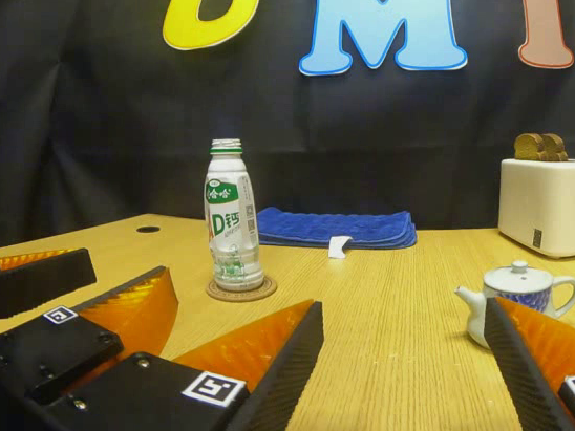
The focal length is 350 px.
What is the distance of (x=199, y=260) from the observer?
533 millimetres

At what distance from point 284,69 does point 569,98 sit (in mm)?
654

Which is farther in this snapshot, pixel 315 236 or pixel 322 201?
pixel 322 201

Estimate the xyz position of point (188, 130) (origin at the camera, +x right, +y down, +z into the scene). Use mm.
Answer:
(-255, -220, 773)

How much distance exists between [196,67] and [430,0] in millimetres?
579

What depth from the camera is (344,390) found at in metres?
0.213

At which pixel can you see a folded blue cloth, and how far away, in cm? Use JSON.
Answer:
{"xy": [336, 228], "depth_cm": 61.9}

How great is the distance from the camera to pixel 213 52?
698mm

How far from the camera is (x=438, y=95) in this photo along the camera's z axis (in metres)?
0.578

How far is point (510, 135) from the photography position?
55.6 cm

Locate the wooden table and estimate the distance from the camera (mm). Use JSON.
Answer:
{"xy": [395, 395], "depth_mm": 197}

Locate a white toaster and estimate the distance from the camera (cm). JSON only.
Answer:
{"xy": [553, 206], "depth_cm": 35.5}

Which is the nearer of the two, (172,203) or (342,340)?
(342,340)

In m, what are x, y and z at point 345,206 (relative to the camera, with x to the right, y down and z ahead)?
(0.126, -0.023, 0.712)

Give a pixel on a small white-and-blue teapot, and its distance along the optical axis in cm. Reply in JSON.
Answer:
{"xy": [520, 292], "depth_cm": 20.1}

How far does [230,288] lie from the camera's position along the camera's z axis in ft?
1.300

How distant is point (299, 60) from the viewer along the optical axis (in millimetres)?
644

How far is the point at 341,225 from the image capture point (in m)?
0.630

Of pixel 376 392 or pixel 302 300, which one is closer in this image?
pixel 376 392

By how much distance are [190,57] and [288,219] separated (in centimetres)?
50.5

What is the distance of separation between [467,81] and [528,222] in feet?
1.187
